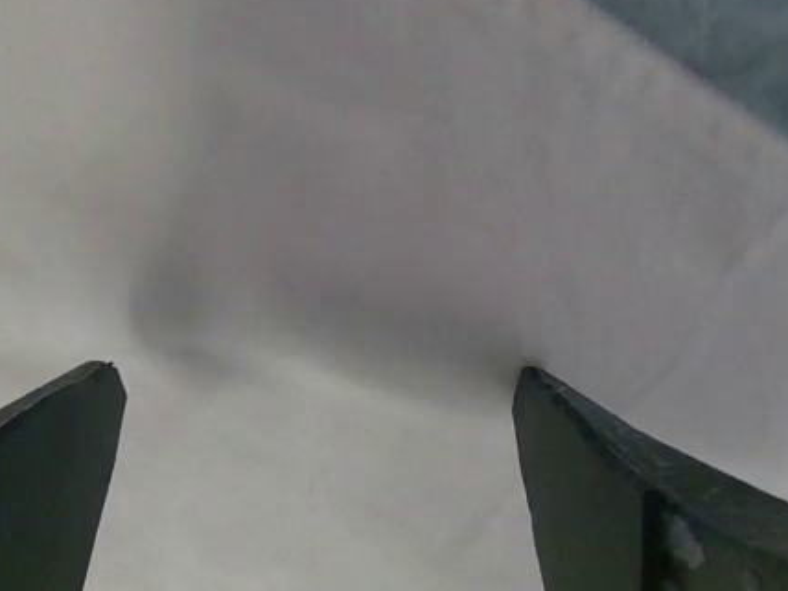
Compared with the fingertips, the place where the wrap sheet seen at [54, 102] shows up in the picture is higher.
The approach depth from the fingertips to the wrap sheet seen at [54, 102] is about 0.041 m.
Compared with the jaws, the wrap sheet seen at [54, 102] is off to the left.
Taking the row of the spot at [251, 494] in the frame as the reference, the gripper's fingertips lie above it.
